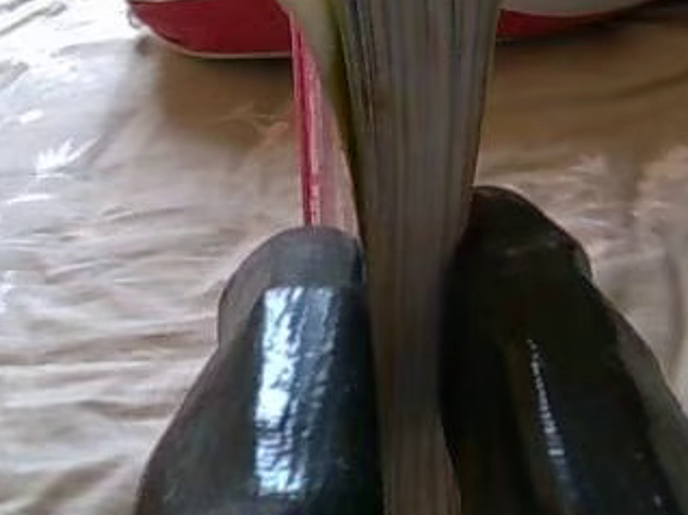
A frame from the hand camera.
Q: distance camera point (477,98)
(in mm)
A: 80 mm.
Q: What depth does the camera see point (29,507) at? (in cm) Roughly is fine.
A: 49 cm.
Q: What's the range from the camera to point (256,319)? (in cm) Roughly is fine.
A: 7 cm.
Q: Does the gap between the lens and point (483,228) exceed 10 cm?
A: No.
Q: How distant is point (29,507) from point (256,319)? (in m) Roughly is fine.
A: 0.47 m.
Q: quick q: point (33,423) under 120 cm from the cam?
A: Yes.
